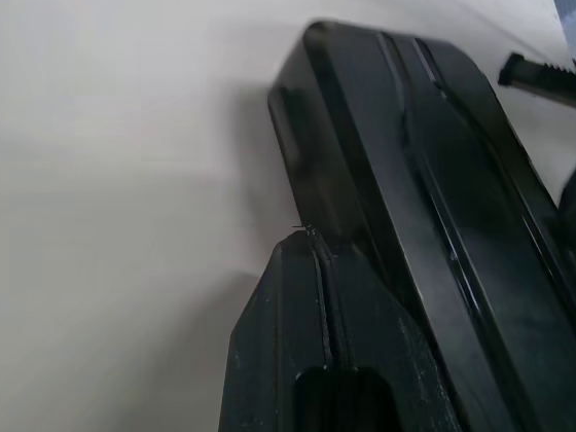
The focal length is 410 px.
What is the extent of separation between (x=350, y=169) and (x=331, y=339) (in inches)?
1.92

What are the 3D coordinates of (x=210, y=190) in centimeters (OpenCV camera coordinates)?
(-2.1, -0.7, 10.9)

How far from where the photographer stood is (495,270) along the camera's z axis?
0.10m

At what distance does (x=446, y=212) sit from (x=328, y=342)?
52 mm

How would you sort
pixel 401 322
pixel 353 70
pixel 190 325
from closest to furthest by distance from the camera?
pixel 401 322
pixel 190 325
pixel 353 70

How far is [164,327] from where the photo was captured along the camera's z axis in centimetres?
8.6

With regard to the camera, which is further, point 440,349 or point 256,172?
point 256,172

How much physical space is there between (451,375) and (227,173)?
0.242 feet

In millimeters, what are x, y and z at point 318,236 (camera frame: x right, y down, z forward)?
(6, 4, 84)

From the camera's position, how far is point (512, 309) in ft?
0.31

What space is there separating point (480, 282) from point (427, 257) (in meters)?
0.02

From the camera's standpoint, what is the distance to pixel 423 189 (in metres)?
0.10

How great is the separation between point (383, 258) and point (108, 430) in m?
0.07

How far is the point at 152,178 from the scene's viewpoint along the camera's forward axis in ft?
0.34

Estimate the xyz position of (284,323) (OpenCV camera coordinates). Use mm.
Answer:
(-1, 17, 63)

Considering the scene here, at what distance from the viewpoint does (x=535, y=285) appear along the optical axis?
103 mm

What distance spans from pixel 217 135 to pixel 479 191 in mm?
75

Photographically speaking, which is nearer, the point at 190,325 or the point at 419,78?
the point at 190,325

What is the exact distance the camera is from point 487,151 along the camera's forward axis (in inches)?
4.91

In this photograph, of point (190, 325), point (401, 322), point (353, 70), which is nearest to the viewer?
point (401, 322)

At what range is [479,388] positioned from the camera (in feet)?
0.26

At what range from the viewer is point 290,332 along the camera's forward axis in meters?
0.06

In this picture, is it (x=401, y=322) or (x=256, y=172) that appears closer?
(x=401, y=322)
